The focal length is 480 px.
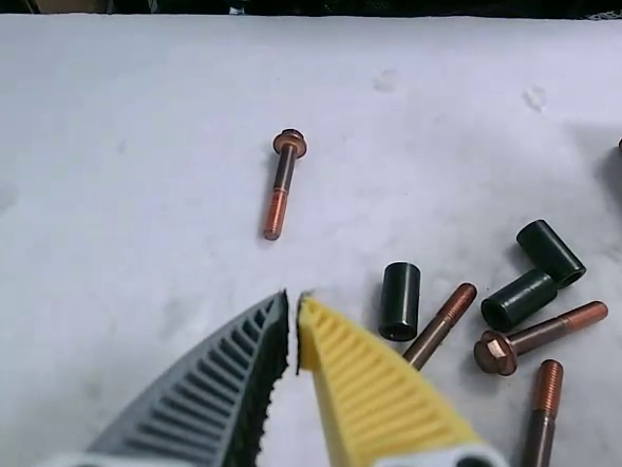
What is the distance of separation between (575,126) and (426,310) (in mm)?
189

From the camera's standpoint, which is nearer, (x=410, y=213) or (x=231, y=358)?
(x=231, y=358)

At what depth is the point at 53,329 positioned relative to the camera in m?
0.218

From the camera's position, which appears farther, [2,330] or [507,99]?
[507,99]

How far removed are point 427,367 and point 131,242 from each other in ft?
0.523

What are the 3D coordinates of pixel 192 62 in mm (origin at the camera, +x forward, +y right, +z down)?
(355, -87, -126)

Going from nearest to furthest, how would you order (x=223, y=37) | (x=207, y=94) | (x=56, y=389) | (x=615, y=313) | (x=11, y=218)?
(x=56, y=389) → (x=615, y=313) → (x=11, y=218) → (x=207, y=94) → (x=223, y=37)

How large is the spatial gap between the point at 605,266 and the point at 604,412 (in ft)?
0.268

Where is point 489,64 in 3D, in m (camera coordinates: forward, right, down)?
(0.362, 0.137, -0.129)

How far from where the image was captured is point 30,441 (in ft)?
0.618

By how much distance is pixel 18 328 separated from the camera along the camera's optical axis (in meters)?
0.218

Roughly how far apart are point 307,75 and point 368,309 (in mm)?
194

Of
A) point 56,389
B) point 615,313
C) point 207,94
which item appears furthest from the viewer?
point 207,94

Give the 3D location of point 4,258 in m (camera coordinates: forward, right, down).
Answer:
(0.241, -0.152, 0.012)

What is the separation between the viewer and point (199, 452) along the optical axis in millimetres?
81

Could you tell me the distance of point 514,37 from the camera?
386mm

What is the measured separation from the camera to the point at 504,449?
0.629ft

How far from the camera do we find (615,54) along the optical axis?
379 mm

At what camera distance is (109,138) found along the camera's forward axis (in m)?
0.298

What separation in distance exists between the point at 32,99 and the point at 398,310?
0.914 ft

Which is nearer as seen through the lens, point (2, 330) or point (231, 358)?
point (231, 358)

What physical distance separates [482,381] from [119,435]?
0.551 feet

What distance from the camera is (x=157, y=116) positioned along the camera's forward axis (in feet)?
1.029
